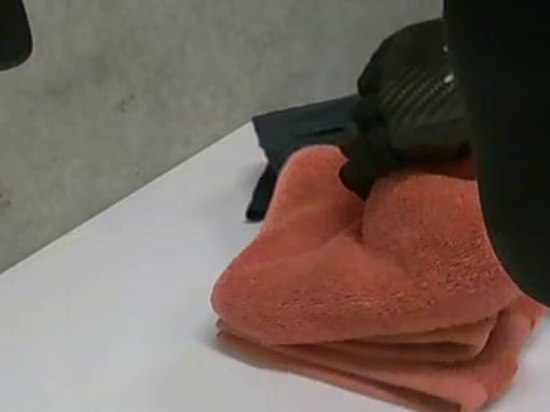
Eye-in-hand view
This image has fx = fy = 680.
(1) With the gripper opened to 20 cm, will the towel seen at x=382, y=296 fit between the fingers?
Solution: yes
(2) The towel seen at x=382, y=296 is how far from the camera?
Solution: It's 36.2 cm away.
